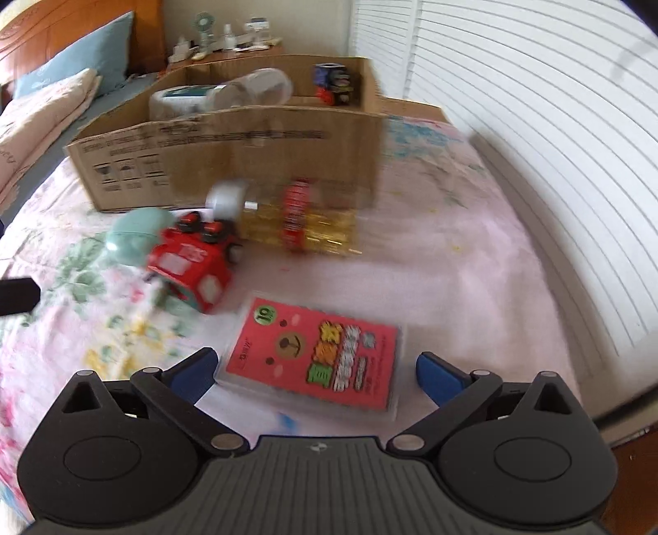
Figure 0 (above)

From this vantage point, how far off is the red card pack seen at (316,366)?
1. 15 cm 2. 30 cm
1
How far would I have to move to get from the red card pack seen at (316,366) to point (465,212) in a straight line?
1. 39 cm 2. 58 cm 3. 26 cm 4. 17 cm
4
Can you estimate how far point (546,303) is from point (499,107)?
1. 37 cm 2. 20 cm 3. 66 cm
1
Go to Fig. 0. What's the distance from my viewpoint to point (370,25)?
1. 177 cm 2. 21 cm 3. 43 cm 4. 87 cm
4
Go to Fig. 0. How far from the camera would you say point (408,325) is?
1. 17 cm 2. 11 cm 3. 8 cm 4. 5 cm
1
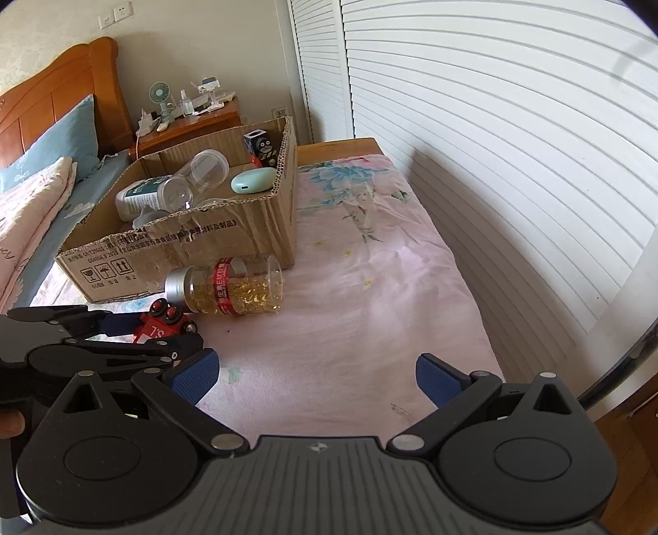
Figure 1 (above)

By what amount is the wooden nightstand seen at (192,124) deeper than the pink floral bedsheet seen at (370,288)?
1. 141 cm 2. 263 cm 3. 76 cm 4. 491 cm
3
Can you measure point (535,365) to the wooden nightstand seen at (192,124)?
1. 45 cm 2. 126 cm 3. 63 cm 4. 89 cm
2
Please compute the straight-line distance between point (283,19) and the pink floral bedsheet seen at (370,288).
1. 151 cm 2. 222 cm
1
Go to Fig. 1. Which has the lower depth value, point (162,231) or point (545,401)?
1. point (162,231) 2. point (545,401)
2
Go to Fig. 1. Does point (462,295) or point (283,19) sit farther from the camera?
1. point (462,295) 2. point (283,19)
2
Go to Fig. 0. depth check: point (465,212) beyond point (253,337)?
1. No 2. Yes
2
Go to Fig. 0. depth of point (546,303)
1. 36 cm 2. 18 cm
2
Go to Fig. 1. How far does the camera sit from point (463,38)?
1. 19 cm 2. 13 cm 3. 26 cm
3
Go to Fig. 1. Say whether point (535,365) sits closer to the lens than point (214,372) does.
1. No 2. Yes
1
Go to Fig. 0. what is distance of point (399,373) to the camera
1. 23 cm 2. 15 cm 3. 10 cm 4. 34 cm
2
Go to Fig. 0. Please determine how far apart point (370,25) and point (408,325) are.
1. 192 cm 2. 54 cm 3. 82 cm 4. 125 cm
4
